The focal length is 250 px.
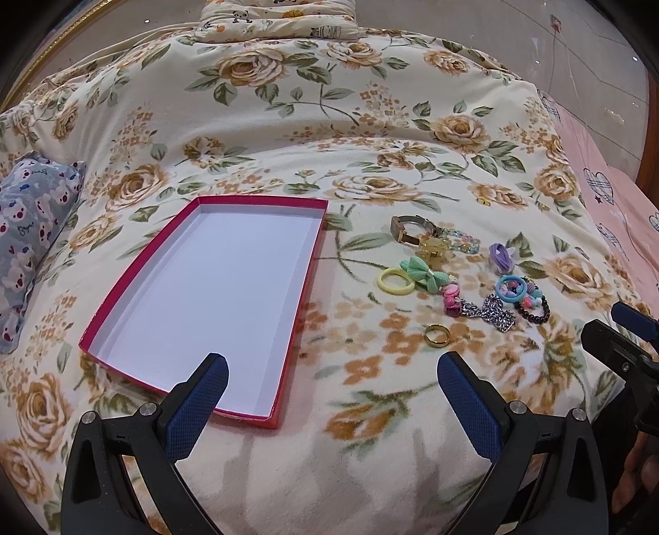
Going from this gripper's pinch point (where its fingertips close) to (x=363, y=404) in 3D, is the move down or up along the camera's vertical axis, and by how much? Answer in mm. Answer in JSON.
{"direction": "down", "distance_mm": 50}

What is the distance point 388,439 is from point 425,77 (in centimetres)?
80.0

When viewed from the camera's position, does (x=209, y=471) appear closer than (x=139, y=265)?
Yes

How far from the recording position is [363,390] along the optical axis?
0.559ft

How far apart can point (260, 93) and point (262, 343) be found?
57.2 centimetres

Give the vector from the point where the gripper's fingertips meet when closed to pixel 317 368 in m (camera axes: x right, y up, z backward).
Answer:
(-0.012, -0.032, -0.059)

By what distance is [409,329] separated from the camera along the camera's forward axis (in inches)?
8.25

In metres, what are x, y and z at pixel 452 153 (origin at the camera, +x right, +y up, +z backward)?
(0.316, 0.344, -0.566)

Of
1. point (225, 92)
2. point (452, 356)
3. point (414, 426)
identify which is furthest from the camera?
point (225, 92)

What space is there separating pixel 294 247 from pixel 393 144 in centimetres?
44.3

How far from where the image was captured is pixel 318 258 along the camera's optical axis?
0.955 feet

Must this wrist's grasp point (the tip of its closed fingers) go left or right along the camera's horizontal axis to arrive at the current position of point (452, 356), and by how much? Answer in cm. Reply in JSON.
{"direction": "right", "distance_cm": 5.3}

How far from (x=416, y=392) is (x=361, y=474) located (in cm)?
7.0

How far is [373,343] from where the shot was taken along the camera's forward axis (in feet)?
0.669

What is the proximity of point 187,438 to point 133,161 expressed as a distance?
666 mm

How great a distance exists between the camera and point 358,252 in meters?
0.299

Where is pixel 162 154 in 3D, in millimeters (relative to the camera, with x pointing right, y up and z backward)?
(-410, 304, -447)

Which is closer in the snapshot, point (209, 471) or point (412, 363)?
point (209, 471)

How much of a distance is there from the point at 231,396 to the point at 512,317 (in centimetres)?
27.2

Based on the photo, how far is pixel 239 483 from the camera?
0.114 metres

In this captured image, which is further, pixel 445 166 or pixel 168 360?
pixel 445 166

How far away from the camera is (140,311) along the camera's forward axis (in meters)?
0.219

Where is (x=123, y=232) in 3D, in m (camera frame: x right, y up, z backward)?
(-0.405, 0.096, -0.359)

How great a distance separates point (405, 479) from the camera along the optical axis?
11.7cm

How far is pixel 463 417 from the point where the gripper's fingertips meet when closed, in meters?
0.074

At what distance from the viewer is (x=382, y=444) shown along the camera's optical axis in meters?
0.135

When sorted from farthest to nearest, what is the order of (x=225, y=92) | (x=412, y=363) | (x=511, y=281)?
(x=225, y=92) > (x=511, y=281) > (x=412, y=363)
